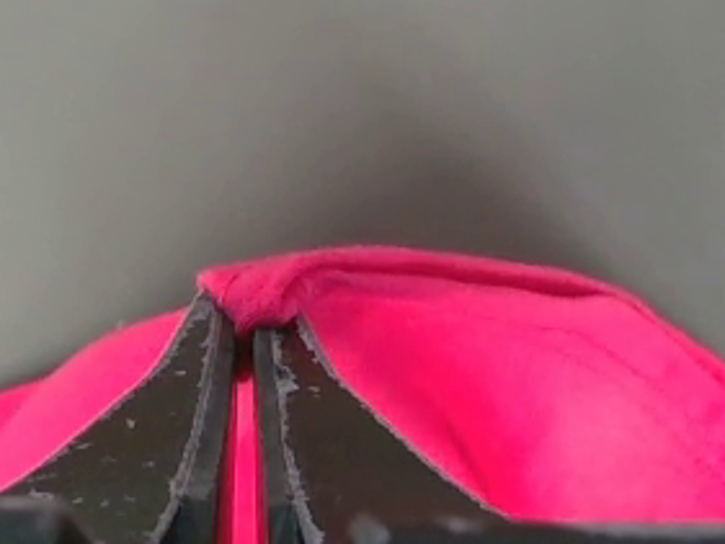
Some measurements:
Relative to the camera, is point 150,480 nearer than point 530,266?

yes

From the camera, how far is point 463,251? Spell it out.

thirty-one centimetres

Depth reading at point 589,274? Spell it out.

thirty centimetres

I'd like to know which is nearer the camera: point 197,354 or point 643,266.

point 197,354

Find out if point 654,344 is farther than 70 centimetres from the camera

no

